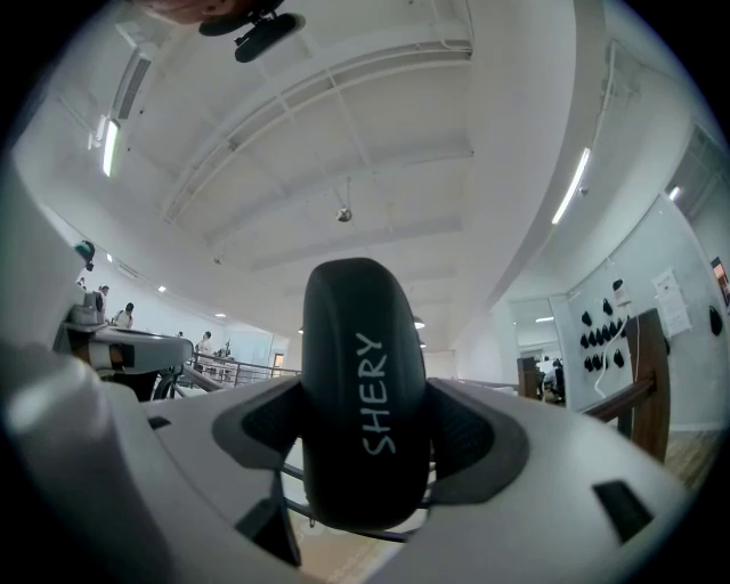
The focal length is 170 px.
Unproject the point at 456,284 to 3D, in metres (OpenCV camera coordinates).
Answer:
(2.367, -0.223, 4.244)

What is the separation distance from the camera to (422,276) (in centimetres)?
445.9

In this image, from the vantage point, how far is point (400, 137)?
169.2 cm

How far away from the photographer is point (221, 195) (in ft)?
7.396

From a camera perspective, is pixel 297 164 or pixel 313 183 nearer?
pixel 297 164

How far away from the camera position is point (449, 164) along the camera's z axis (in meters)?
1.980

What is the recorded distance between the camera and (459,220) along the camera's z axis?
2.915m

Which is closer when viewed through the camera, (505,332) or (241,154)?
(241,154)

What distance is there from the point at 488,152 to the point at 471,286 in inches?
90.03

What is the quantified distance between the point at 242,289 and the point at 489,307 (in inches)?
234.38

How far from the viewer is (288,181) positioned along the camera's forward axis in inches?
89.14

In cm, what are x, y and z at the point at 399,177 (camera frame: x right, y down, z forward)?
(47.9, -172.9, 225.1)

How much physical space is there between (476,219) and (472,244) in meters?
0.490

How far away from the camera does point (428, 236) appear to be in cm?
327.1

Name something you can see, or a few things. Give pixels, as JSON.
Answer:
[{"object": "black oval glasses case", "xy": [366, 399]}]

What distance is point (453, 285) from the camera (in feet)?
15.163

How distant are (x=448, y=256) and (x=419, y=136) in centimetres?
266.3

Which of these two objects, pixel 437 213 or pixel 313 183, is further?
pixel 437 213
